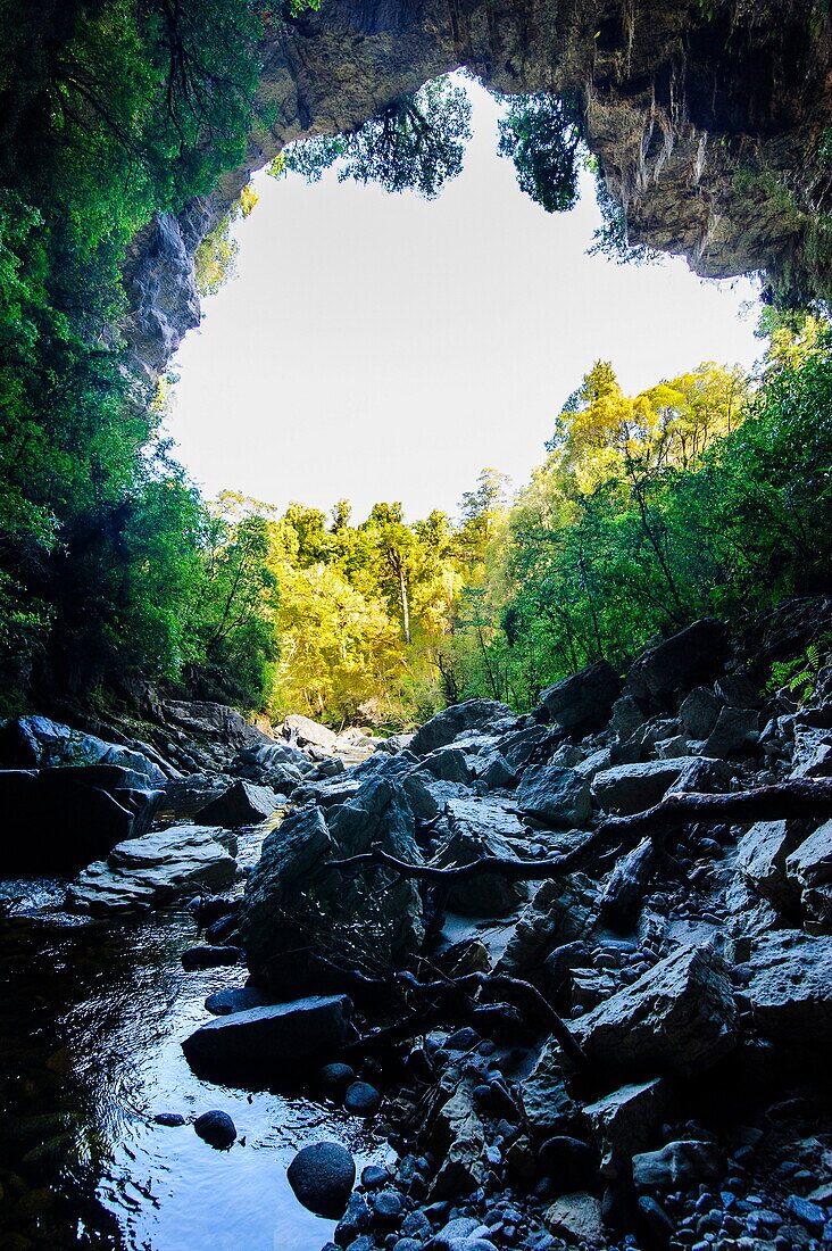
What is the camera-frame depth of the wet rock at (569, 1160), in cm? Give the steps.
Edge pixels: (537, 1163), (595, 1163)
True size across the line of sight ≈ 19.3 cm
Size in pixels = 595 - 537 = 58 px
Focal length ≈ 510 px
Depth = focal length * true size / size in pixels = 510 * 19.3 / 58 = 169.7 cm
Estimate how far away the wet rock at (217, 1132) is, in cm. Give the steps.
Edge pixels: (194, 1130), (236, 1130)
True size across the line of sight ≈ 19.4 cm
Size in pixels = 236 - 194 = 42 px
Depth = focal length * true size / size in pixels = 510 * 19.4 / 42 = 235.6 cm
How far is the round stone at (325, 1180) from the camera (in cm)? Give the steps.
Edge pixels: (326, 1141), (326, 1218)
True size across the line of sight ≈ 31.1 cm
Size in pixels = 1218 - 1141 = 77 px
Depth = focal length * true size / size in pixels = 510 * 31.1 / 77 = 206.0 cm
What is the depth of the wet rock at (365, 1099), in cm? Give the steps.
Edge pixels: (343, 1098), (381, 1098)
True size across the line of sight ≈ 18.5 cm
Size in pixels = 381 - 343 = 38 px
Depth = focal length * true size / size in pixels = 510 * 18.5 / 38 = 248.3 cm
